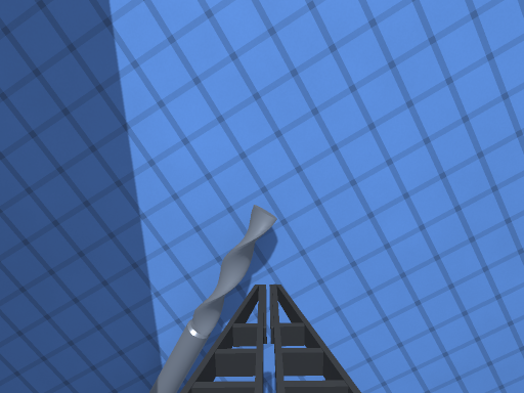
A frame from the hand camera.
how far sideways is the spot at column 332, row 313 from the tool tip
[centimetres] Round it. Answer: Estimate: 3 centimetres right.
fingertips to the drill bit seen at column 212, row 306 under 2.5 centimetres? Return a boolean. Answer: false
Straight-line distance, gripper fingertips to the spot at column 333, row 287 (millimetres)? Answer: Something like 59 millimetres.
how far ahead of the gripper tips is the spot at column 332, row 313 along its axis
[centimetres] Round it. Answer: 4 centimetres.
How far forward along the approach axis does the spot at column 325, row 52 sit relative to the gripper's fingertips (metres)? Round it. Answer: Roughly 0.04 metres.
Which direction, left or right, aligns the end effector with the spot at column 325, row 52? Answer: Right, I think.
